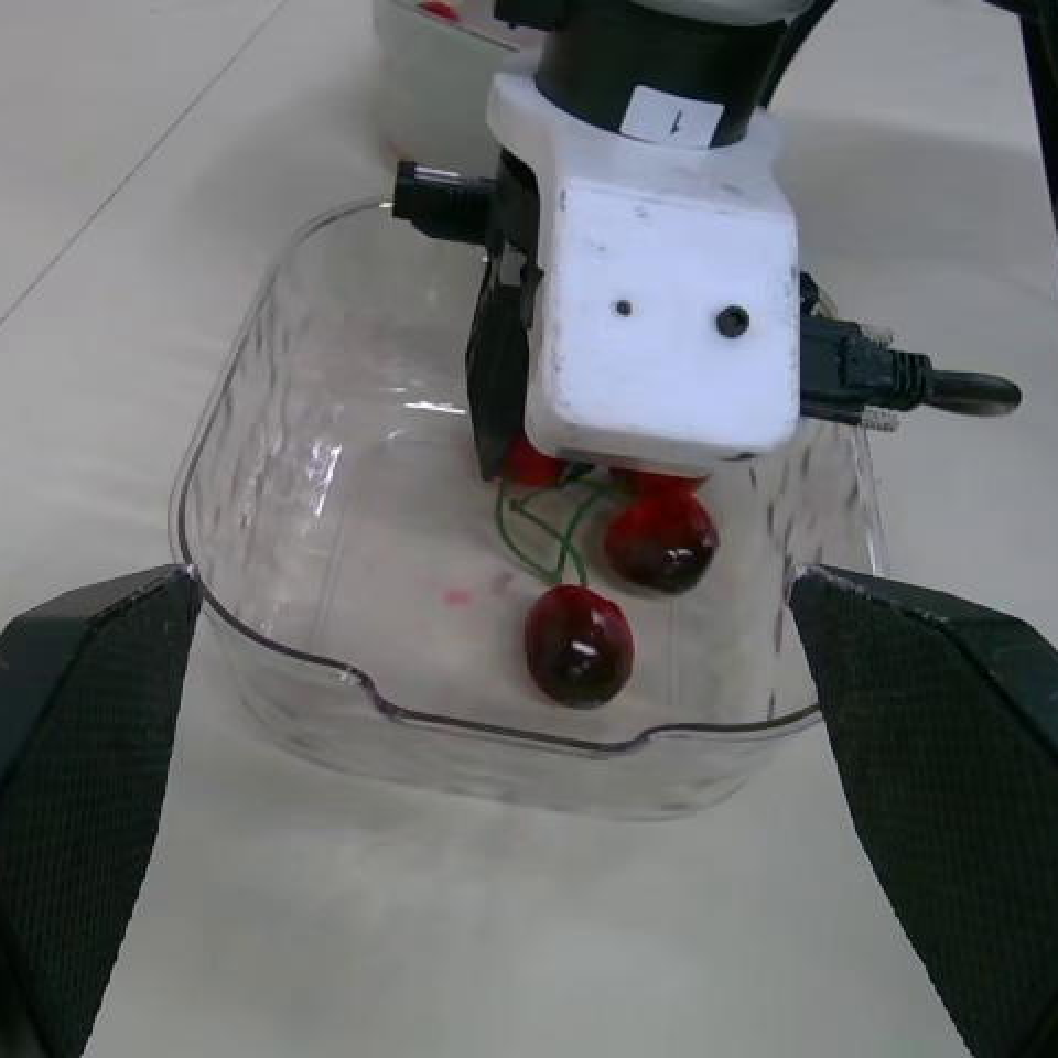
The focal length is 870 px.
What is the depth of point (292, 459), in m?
0.284
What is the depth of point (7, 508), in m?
0.269
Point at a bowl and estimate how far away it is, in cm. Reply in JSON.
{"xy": [366, 596], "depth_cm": 25.7}
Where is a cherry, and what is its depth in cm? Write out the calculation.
Position in the image: (578, 640)
Edge pixels: (579, 587), (579, 708)
Span in pixels = 708 - 587 = 121 px
True span: about 3.2 cm
Distance = focal length * true span / span in pixels = 870 * 3.2 / 121 = 23.0 cm
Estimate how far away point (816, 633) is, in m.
0.097
